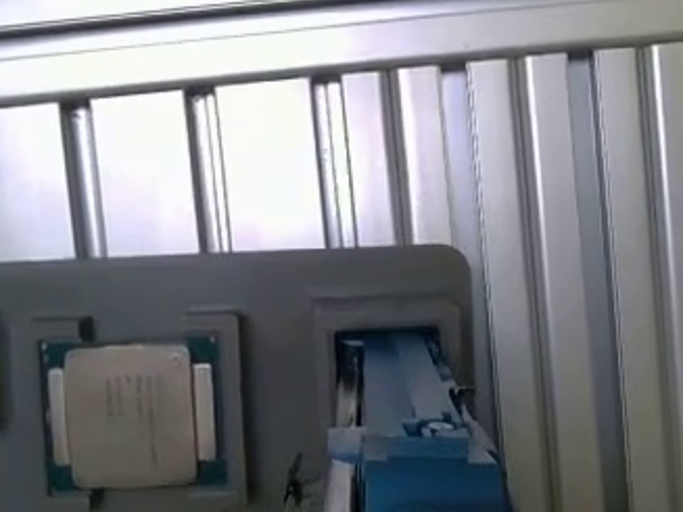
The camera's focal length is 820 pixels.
The distance from the camera to the spot at (621, 299) is twenty-six centimetres.
Along the camera's viewing axis, the spot at (191, 481) is twenty-four centimetres out.
The spot at (554, 72) appears at a camera distance of twenty-six centimetres.
The estimated depth of the spot at (224, 450) from the camera is twenty-four centimetres.
The camera is separated from the spot at (652, 49) by twenty-six centimetres.
The spot at (191, 481) and the spot at (621, 299) sit about fourteen centimetres from each other.
In this image, the depth of the spot at (134, 345) is roughly twenty-four centimetres.
From where the picture was taken, the spot at (512, 61) is about twenty-six centimetres away.
